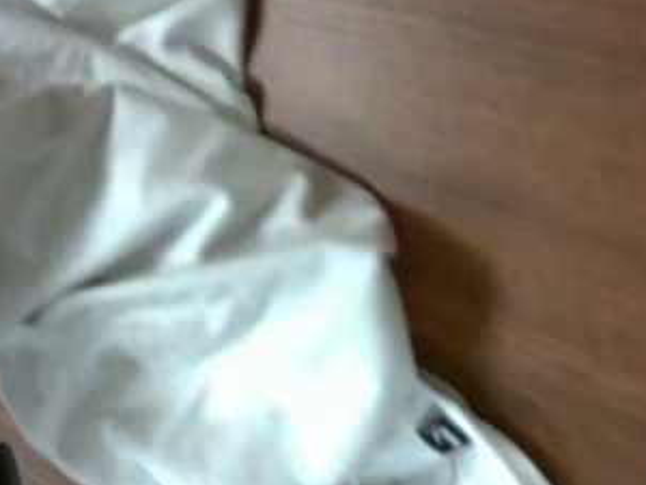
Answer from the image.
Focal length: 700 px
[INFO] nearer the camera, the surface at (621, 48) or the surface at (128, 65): the surface at (621, 48)
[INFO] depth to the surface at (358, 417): 24cm
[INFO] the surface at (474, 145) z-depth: 25cm
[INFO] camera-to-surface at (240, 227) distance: 26cm
